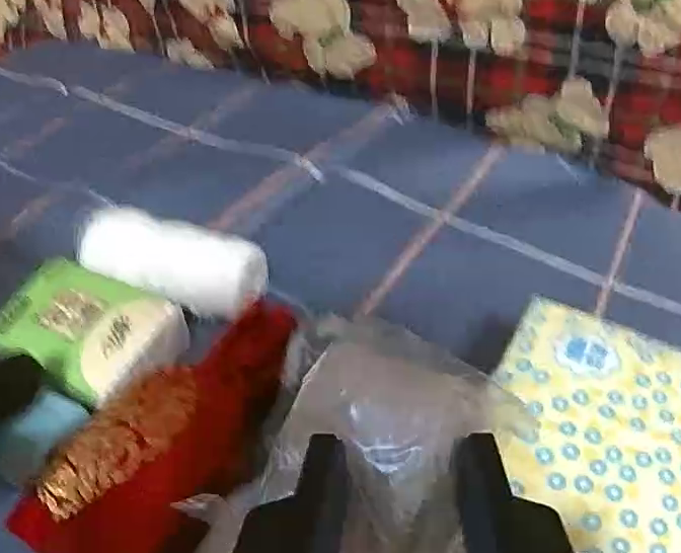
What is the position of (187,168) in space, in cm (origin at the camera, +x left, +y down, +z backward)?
(8.8, -6.2, -34.7)

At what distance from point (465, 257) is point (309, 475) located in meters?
0.205

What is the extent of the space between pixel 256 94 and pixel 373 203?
153mm

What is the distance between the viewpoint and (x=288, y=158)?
0.354 metres

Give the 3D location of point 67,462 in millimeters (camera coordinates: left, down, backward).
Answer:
(77, 51, -157)

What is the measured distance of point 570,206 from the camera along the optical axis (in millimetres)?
327

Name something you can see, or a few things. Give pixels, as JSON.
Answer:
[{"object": "clear plastic bag", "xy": [389, 405]}]

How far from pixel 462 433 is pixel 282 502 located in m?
0.039

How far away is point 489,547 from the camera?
85mm

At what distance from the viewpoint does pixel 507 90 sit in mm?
353

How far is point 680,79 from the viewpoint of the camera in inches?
11.55

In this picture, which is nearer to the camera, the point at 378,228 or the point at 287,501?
the point at 287,501

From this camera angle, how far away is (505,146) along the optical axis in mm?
369

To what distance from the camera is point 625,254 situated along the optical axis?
0.299 meters

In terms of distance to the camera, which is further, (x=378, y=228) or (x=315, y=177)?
(x=315, y=177)

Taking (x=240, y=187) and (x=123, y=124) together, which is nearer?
(x=240, y=187)

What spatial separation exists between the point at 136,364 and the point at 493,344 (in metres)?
0.143

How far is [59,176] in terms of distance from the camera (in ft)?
1.115
